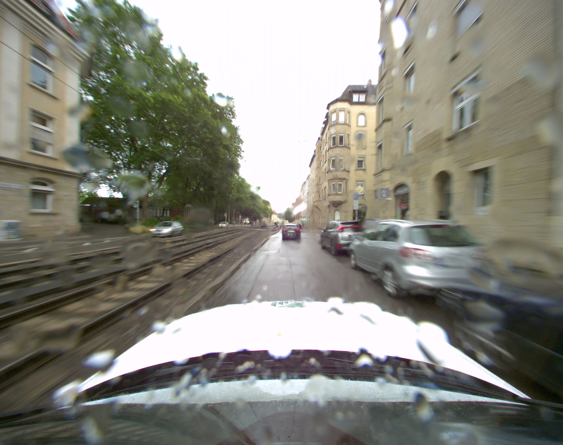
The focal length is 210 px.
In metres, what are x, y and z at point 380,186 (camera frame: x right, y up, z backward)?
(6.61, 2.39, -14.69)

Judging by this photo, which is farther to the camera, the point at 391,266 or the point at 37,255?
the point at 37,255

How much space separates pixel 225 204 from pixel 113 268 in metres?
60.2

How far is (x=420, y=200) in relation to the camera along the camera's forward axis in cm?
1069

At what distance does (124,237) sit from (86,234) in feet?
9.94

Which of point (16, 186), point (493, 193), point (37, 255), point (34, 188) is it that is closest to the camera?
point (493, 193)

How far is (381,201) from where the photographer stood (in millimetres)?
15159

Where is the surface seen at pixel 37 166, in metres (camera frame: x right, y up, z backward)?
(-15.79, 3.43, -13.40)

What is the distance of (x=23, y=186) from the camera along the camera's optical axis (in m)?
12.9

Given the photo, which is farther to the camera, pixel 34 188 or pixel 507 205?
pixel 34 188

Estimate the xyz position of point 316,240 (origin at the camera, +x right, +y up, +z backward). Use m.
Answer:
(2.67, -1.59, -17.98)

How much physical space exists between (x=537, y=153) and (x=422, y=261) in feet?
17.2

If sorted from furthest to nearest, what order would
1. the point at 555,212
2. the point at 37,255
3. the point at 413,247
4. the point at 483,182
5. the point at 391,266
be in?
1. the point at 37,255
2. the point at 483,182
3. the point at 555,212
4. the point at 391,266
5. the point at 413,247

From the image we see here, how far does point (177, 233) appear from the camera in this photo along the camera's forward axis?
19.9m

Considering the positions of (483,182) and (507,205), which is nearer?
(507,205)

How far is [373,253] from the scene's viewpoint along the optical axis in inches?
205

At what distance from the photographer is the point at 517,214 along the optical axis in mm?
6133

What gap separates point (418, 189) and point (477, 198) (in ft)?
10.7

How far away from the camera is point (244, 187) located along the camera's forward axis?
6000 centimetres

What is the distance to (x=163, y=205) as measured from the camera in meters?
43.8

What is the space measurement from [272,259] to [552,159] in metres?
8.57

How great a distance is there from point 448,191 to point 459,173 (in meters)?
1.60

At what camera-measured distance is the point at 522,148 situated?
6.03 m
